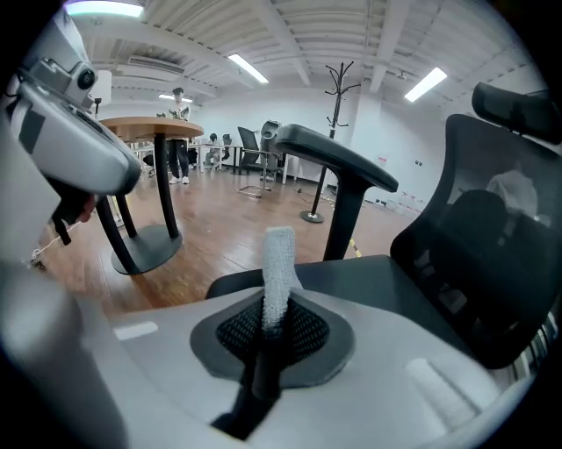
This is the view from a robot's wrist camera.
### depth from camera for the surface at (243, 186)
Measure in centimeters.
238.7

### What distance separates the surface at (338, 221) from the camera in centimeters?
22.8

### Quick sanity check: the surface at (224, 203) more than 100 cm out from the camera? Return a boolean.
True

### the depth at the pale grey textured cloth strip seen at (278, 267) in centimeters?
9.0

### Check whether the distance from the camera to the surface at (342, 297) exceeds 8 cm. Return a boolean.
True

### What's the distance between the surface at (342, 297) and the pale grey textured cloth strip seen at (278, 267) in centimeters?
12.9

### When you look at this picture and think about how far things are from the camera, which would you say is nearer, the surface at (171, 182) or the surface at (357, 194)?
surface at (357, 194)

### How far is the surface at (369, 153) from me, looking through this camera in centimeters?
254.8

